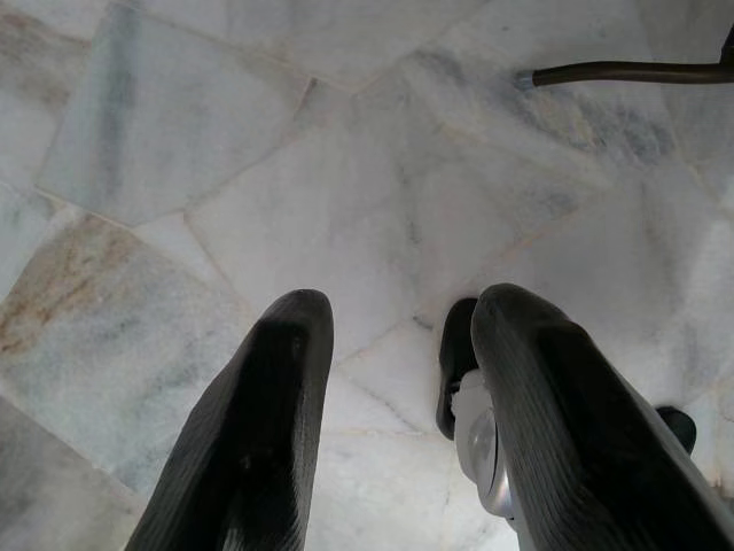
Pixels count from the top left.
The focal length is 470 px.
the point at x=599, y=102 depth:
68.5 cm
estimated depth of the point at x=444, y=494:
67.7 cm
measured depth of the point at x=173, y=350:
70.7 cm
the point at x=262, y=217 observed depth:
70.4 cm
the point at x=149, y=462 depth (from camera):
70.5 cm
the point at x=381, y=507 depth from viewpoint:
68.1 cm
